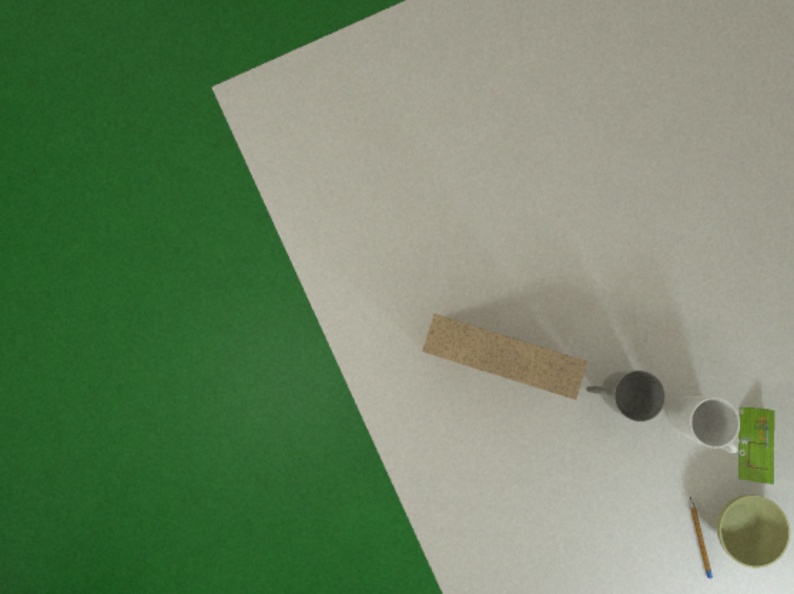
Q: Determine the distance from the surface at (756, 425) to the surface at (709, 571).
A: Around 10.0 inches
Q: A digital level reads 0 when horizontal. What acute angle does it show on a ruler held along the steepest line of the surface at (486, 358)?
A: Around 0 deg
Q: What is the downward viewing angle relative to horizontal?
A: Around 83 deg
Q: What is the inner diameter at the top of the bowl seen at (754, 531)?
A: Around 4.2 inches
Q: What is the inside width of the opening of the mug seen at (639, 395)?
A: Around 3.0 inches
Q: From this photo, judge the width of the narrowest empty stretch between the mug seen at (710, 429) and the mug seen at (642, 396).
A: Around 1.6 inches
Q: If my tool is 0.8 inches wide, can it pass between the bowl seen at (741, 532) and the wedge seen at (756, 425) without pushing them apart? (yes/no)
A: Yes
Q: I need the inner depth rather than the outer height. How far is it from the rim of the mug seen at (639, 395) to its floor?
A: Around 3.1 inches
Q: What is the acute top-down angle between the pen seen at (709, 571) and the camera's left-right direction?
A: Around 78 deg
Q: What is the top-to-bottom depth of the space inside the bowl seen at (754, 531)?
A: Around 1.8 inches
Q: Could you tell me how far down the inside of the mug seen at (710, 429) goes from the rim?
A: Around 3.5 inches
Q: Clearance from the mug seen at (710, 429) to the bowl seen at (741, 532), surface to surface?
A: Around 2.8 inches
